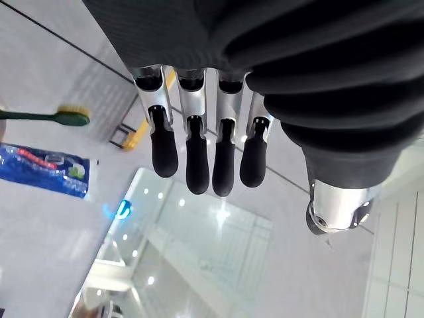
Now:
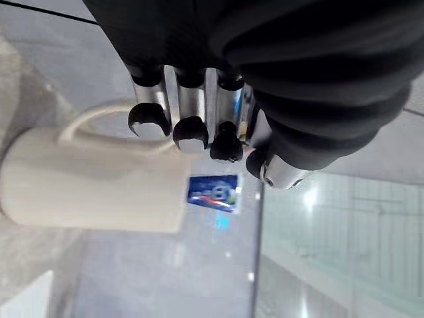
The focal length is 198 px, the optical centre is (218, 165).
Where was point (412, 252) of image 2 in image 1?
[227, 249]
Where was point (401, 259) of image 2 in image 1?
[218, 251]
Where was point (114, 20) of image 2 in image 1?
on the gripper
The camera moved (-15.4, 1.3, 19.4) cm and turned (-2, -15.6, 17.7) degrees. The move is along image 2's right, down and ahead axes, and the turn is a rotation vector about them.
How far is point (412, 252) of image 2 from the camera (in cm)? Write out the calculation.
Match in image 1: (227, 249)
Lens distortion: small
With the camera's turn undone = (227, 249) rotated by (2, 15.6, -17.7) degrees = (308, 231)
Parallax in x = 308 − 412 = -104 px
Pixels from centre = 308 − 218 = 90 px
Depth = (focal length × move right − pixels from centre × move ahead) / parallax = (198 × (-15.4) − 90 × 19.4) / (-104) = (-3049.2 − 1746) / (-104) = -4795.2 / (-104) = 46.1 cm
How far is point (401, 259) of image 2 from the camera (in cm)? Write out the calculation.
Match in image 1: (218, 251)
Lens distortion: small
With the camera's turn undone = (218, 251) rotated by (2, 15.6, -17.7) degrees = (299, 235)
Parallax in x = 299 − 401 = -102 px
Pixels from centre = 299 − 218 = 81 px
Depth = (focal length × move right − pixels from centre × move ahead) / parallax = (198 × (-15.4) − 81 × 19.4) / (-102) = (-3049.2 − 1571.4) / (-102) = -4620.6 / (-102) = 45.3 cm
